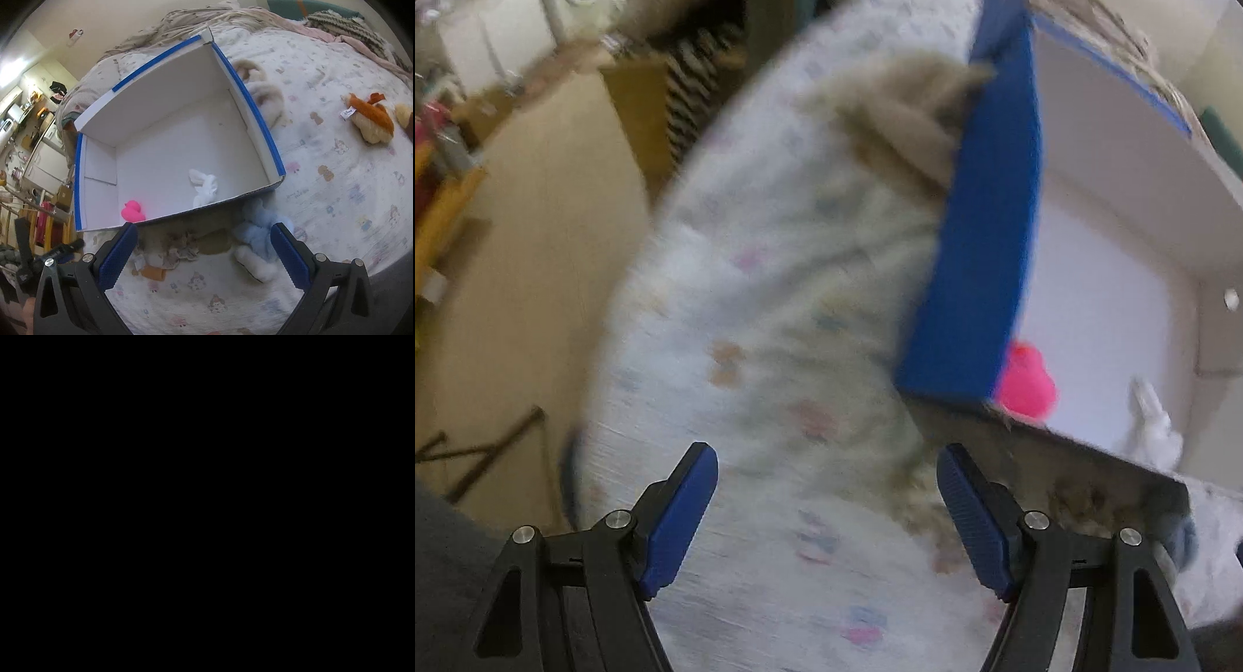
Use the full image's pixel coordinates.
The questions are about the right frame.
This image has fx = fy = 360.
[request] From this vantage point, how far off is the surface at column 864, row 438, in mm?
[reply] 198
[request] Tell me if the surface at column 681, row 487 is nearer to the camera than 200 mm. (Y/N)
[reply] Y.
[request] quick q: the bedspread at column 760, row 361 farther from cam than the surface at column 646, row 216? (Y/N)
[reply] N.
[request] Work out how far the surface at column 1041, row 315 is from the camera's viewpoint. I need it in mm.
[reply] 229
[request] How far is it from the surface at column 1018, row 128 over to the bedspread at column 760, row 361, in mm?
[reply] 190
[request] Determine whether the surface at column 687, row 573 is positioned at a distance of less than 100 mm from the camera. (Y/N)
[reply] N.
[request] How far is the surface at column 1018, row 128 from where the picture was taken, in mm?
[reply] 139
